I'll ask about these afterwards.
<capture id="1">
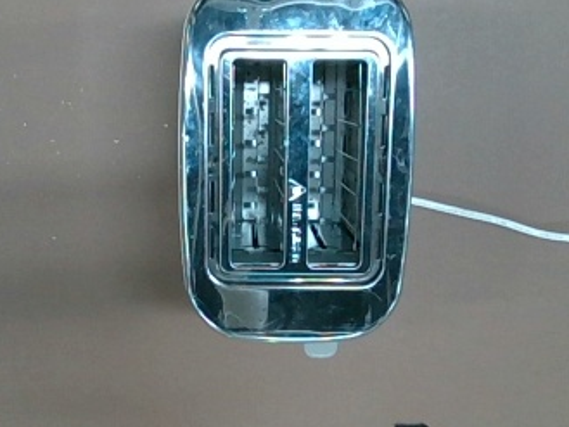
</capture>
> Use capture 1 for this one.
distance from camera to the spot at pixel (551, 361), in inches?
26.5
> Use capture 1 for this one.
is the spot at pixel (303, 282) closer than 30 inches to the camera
yes
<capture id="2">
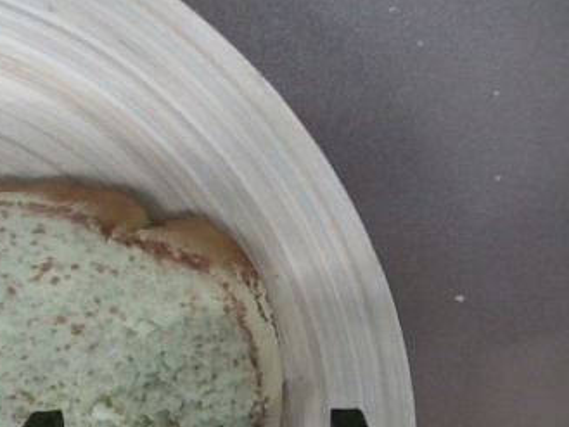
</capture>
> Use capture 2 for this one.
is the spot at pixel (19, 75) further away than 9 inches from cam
no
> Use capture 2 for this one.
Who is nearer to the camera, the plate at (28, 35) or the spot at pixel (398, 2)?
plate at (28, 35)
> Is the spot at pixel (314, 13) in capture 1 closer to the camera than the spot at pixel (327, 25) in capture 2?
no
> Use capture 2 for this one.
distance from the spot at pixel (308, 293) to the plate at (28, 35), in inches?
3.7
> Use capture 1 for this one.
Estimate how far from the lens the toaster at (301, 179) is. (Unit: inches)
17.4
